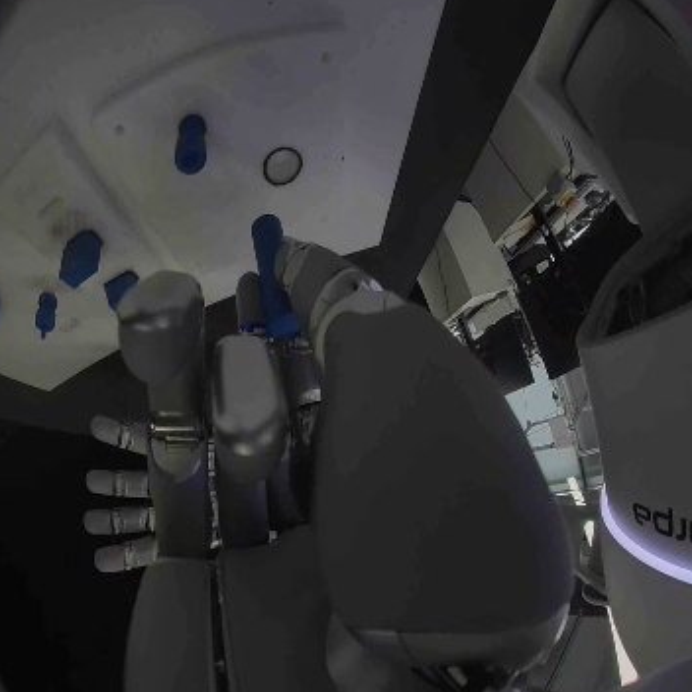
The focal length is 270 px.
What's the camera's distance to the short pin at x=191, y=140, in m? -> 0.086 meters.
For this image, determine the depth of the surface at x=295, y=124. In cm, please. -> 11.6 centimeters.
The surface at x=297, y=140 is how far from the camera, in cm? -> 12.5 centimeters.
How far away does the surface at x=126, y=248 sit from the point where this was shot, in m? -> 0.126 meters.
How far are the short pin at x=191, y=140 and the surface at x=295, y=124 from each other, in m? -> 0.053 meters.
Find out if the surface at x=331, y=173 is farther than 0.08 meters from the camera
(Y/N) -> Y.
